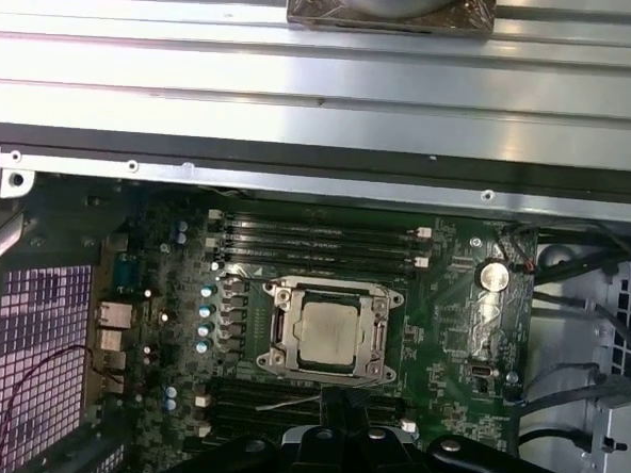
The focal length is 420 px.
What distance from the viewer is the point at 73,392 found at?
278mm

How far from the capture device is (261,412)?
1.030ft

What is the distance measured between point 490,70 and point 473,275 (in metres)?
0.16

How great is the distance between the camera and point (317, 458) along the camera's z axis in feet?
0.34

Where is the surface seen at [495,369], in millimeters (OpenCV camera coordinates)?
(127, 94, 294)

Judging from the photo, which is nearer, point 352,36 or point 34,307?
point 34,307

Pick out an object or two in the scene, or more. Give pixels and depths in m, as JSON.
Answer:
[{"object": "round coin battery", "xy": [494, 275], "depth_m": 0.301}, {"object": "cpu", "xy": [332, 337], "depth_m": 0.305}]

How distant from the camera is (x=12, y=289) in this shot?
21.9 cm

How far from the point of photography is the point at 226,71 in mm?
349

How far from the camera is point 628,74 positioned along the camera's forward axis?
326 mm

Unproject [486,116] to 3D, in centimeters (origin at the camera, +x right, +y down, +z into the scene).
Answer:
(13.5, -9.5, 33.3)

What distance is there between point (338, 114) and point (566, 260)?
0.21 meters

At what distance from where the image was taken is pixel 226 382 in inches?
12.45

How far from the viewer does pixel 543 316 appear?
31.7 centimetres

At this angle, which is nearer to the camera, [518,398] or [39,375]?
[39,375]

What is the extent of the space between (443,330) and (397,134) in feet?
0.51

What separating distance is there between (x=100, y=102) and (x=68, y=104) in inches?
1.02

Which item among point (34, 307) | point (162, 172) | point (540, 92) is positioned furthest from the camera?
point (540, 92)
